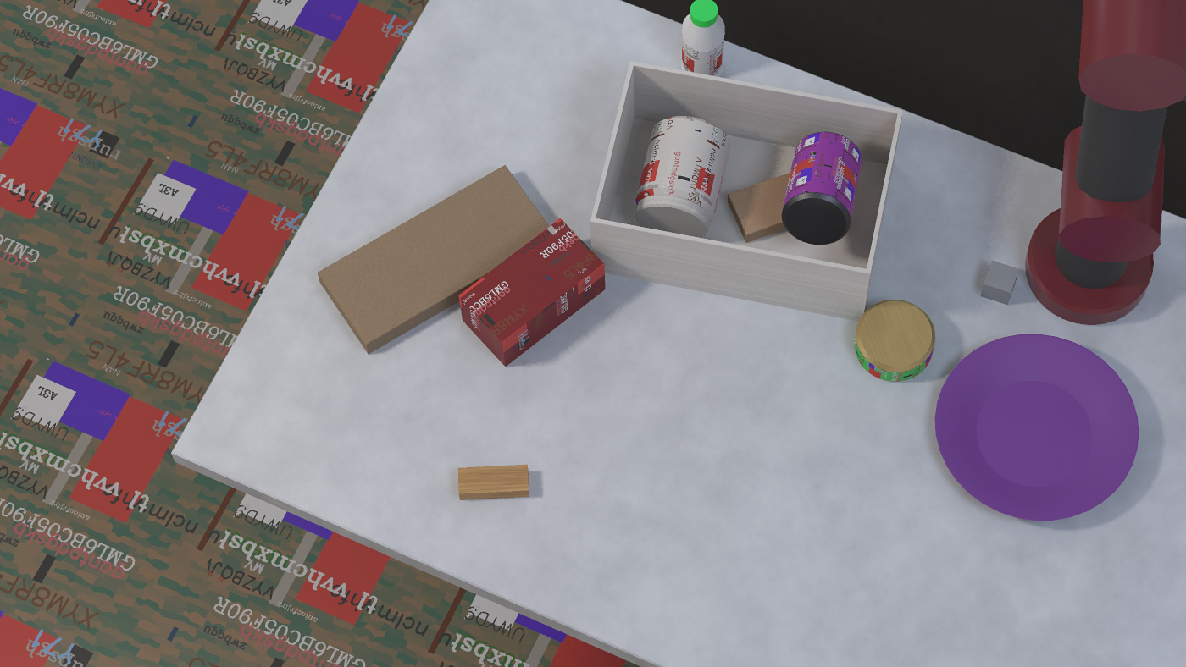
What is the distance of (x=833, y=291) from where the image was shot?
2927 millimetres

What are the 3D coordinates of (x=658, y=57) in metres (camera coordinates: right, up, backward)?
(0.075, 0.315, -3.123)

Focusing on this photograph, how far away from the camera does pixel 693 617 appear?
2.842m

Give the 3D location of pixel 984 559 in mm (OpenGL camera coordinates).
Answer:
(409, -235, -2861)

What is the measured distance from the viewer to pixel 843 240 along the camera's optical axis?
3017 mm

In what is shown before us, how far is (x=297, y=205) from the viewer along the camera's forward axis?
400.6 centimetres

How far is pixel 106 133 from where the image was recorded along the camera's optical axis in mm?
4063

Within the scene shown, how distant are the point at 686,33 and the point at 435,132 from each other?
1.000 ft

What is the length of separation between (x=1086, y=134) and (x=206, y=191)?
1690 millimetres

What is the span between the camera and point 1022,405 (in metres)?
2.929

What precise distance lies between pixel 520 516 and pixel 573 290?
25.0cm

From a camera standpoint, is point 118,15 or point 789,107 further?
point 118,15

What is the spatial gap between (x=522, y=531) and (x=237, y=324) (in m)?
1.150

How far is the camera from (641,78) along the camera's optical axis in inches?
118.20

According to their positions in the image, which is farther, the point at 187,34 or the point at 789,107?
the point at 187,34

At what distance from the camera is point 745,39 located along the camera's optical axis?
12.413ft
